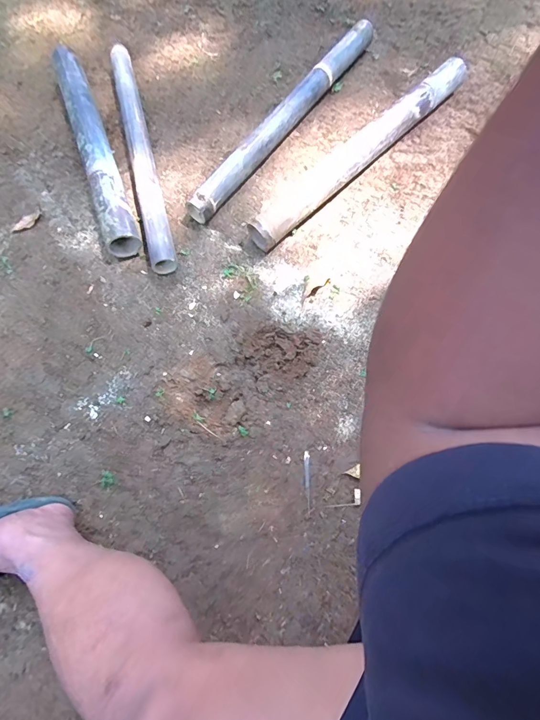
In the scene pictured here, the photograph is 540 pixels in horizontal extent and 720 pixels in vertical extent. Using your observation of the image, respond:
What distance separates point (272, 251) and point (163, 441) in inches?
18.43

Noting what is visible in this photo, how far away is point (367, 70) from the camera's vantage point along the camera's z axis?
3.416ft

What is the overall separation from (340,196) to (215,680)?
902 mm

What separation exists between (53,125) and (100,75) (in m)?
0.203

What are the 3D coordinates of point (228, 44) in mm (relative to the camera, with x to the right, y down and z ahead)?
(-113, -863, 1042)

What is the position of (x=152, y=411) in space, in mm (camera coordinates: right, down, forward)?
(-225, 99, 729)

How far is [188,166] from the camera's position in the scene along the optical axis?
0.925 m

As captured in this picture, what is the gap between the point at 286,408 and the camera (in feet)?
2.425

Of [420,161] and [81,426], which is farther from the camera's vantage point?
[420,161]

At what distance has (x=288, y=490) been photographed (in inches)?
26.93

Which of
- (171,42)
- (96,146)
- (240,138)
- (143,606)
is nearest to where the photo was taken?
(143,606)

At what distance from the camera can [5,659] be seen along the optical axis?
0.608m

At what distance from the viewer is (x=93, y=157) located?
2.742 ft

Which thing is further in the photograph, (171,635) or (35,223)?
(35,223)

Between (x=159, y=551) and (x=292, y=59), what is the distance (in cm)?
124.2

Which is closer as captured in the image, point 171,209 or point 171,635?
point 171,635

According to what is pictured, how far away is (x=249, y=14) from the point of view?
3.519ft

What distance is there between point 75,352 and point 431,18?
1317 millimetres

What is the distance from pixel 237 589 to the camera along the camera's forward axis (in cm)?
63.6

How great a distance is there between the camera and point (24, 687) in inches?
23.33

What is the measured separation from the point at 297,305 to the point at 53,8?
3.729 ft

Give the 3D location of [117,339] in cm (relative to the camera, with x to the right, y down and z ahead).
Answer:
(-31.5, -4.2, 78.4)

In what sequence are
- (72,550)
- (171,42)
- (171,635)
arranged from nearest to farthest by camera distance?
(171,635)
(72,550)
(171,42)
